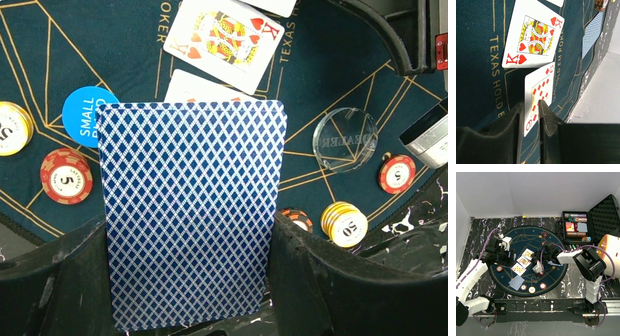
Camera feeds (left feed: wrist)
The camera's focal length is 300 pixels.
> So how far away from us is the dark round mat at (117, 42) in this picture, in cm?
about 23.5cm
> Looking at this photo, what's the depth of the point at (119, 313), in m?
about 0.114m
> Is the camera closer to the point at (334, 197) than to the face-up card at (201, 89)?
no
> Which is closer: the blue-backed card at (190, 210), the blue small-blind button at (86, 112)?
the blue-backed card
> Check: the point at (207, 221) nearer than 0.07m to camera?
no
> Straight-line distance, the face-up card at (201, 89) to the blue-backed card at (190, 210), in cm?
about 17.4cm
